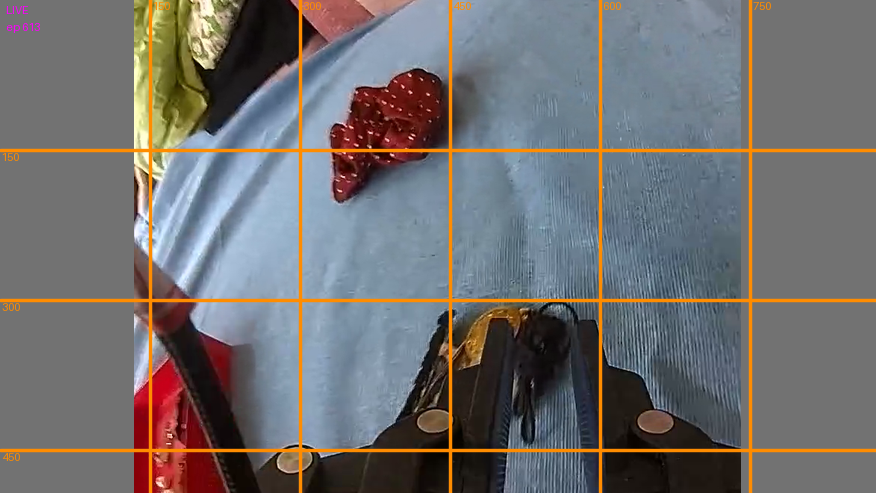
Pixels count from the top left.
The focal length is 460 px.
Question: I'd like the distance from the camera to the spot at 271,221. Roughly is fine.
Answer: 38 centimetres

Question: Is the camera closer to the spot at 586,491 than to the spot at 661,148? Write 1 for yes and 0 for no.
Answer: 1

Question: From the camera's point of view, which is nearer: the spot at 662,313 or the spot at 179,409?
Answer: the spot at 662,313

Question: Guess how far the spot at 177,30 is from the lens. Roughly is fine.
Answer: 57 centimetres

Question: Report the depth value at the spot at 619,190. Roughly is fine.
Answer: 16 centimetres

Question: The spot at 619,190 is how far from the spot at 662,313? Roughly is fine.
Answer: 5 centimetres

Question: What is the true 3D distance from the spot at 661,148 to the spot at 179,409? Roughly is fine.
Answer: 42 centimetres

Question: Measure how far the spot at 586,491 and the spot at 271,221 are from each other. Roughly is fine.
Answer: 33 centimetres

